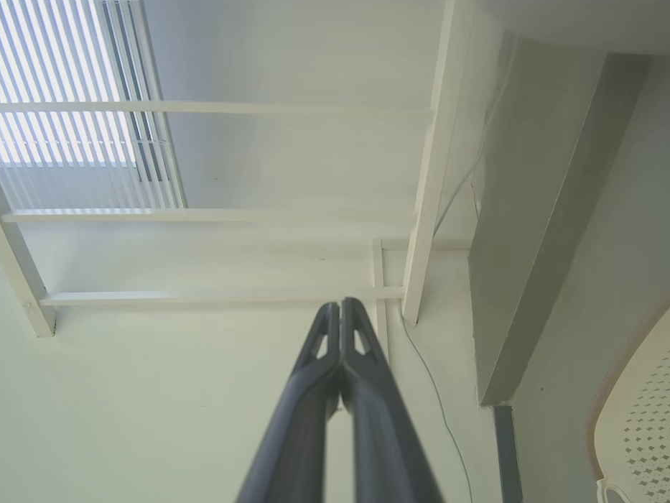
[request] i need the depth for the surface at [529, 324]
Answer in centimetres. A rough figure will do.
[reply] ~75 centimetres
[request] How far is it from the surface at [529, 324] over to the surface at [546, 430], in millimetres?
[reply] ~239 millimetres
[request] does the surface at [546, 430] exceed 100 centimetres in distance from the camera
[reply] nope
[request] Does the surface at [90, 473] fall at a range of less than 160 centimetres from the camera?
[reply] yep
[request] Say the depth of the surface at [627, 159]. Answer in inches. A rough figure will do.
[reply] ~22 inches
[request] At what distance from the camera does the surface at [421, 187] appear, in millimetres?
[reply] ~758 millimetres
